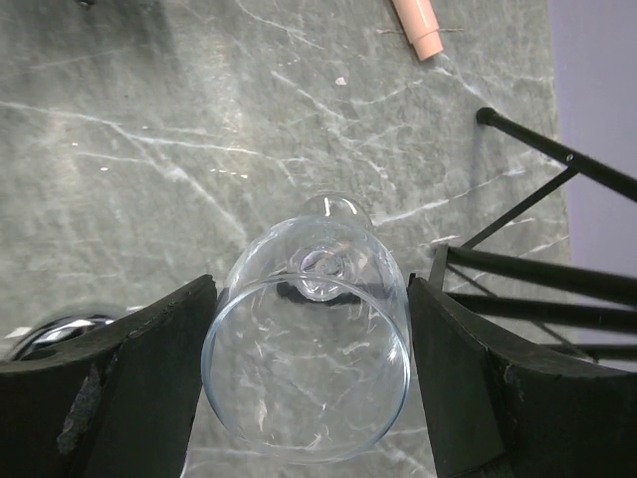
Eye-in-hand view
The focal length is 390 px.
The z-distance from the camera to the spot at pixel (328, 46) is 38.3 cm.
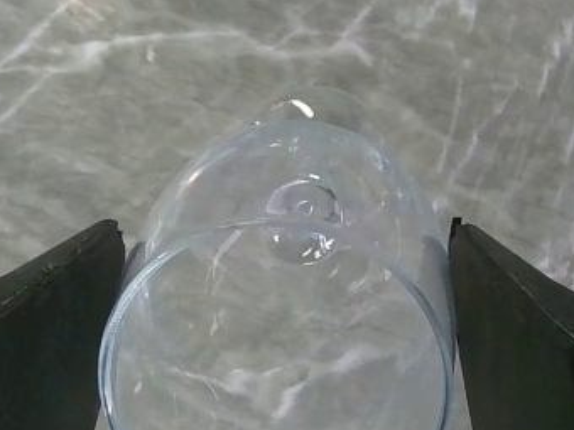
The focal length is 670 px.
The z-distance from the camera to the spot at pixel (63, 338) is 11.4 cm.
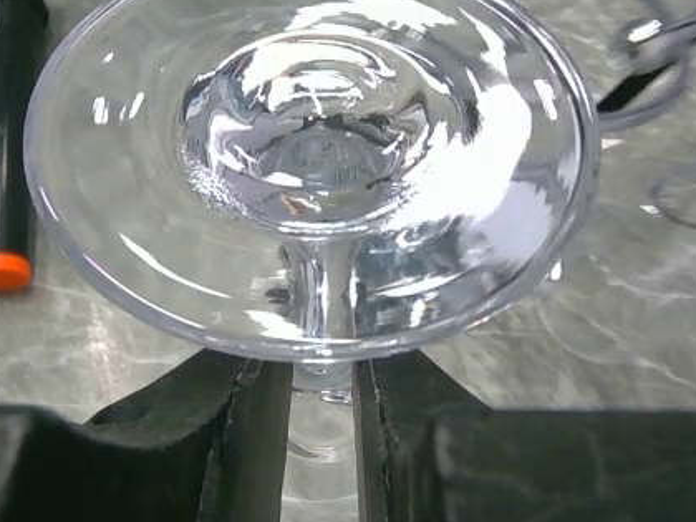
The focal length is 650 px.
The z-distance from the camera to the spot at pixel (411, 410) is 7.8 cm.
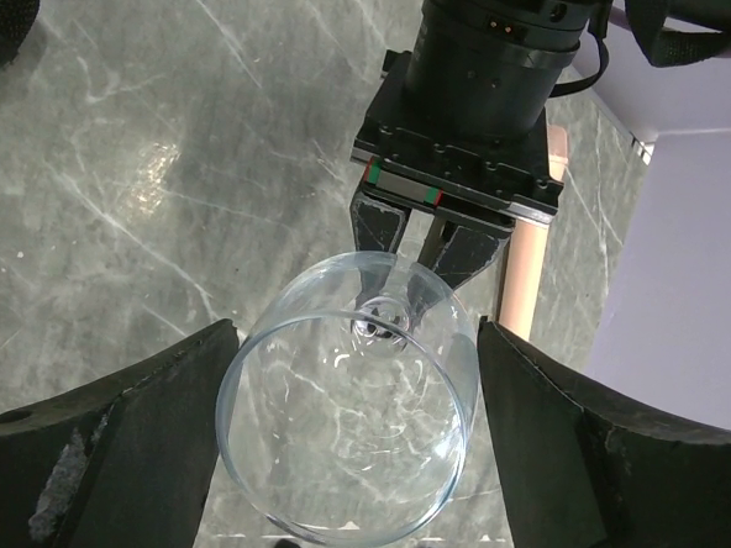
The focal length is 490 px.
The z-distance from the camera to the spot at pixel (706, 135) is 59.7 cm.
